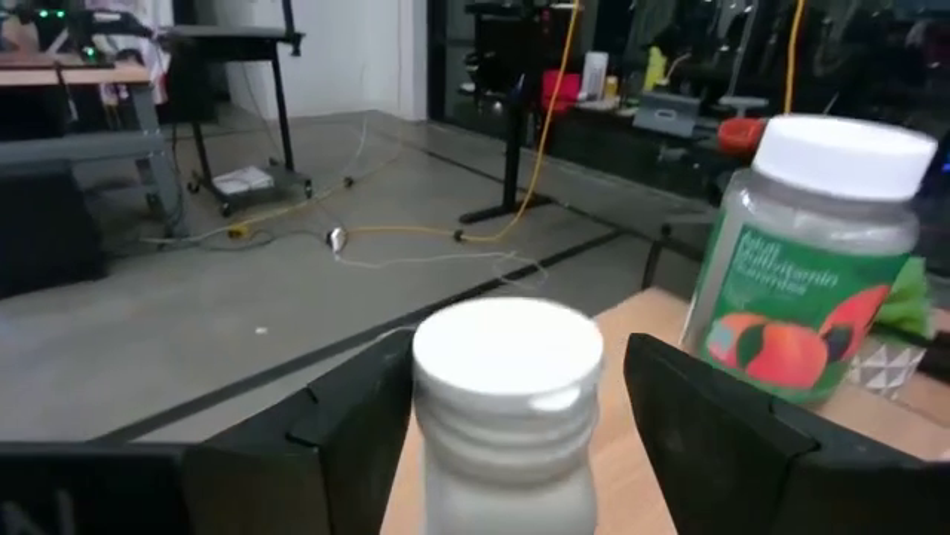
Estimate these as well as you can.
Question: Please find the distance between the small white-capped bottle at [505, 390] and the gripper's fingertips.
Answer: 1.0 in

